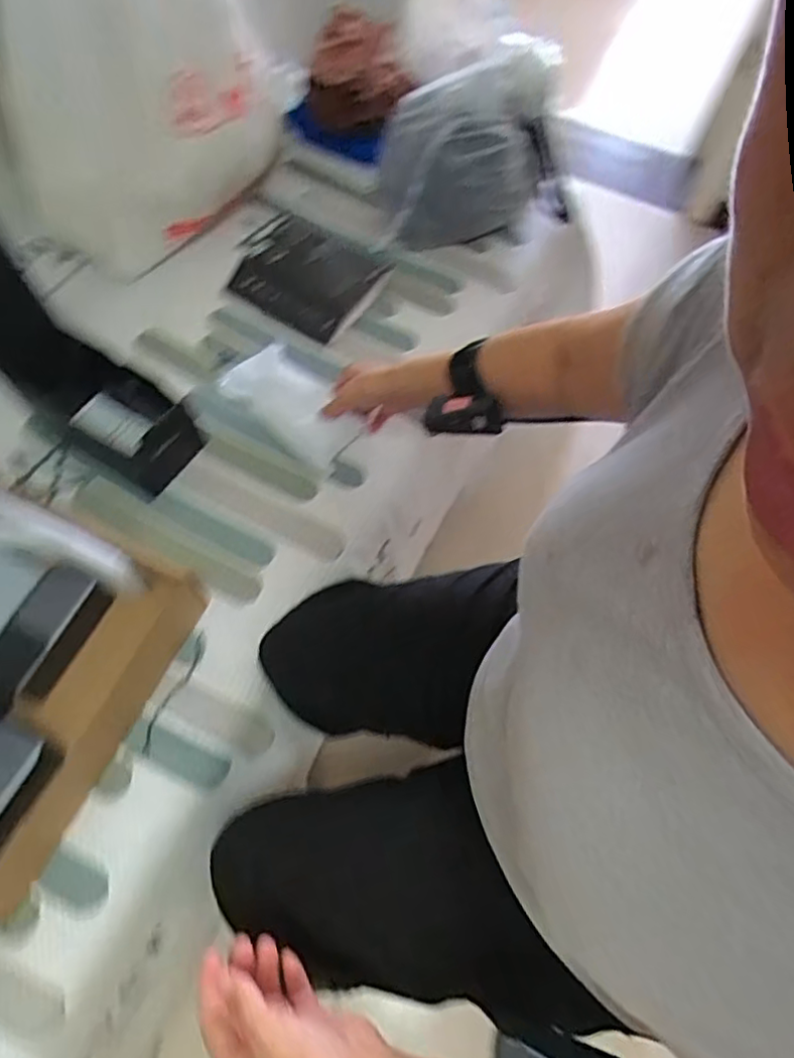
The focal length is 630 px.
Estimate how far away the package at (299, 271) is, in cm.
88.2
